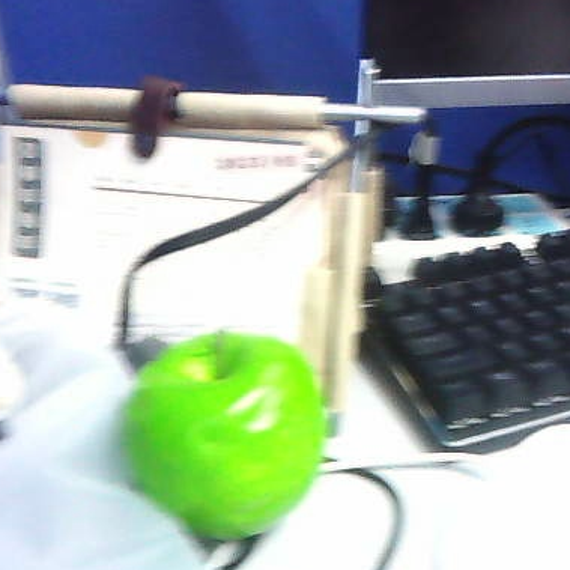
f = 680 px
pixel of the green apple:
(x=226, y=432)
